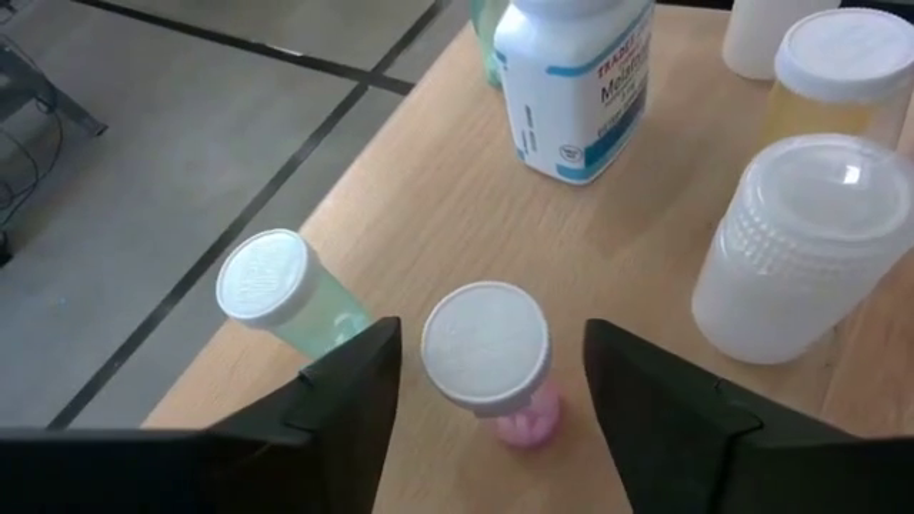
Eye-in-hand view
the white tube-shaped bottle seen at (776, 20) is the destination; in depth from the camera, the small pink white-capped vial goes farther
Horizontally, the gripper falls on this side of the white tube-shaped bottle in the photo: left
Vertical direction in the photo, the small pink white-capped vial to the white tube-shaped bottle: up.
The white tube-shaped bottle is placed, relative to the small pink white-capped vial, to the right in this shot.
